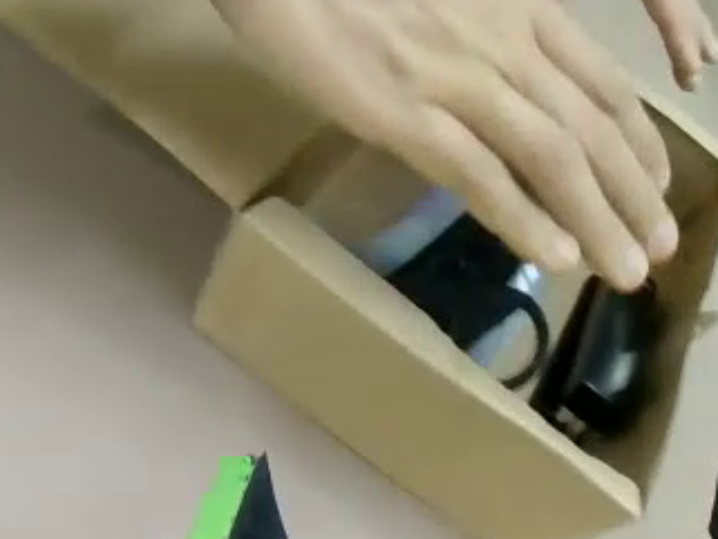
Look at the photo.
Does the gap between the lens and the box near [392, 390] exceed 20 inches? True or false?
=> false
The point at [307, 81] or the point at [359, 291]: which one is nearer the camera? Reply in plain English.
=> The point at [307, 81] is the nearer one.
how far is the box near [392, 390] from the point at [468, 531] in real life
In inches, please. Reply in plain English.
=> ~3.5 inches
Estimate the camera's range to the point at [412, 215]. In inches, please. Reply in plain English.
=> 12.1 inches or so.
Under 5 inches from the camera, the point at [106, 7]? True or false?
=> false
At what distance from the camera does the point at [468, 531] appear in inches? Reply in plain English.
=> Approximately 13.4 inches.
